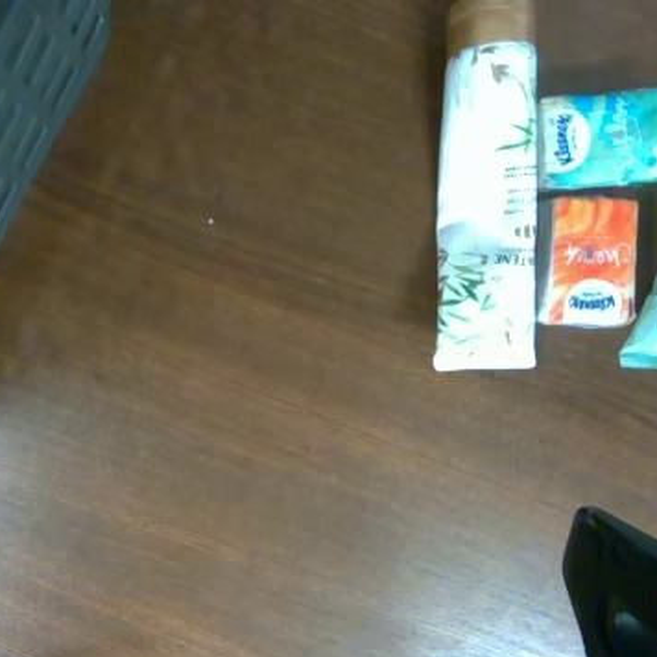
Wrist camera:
Relative to my gripper, is the tube located at (491, 185) on the left or the right?
[a] right
[b] left
[a]
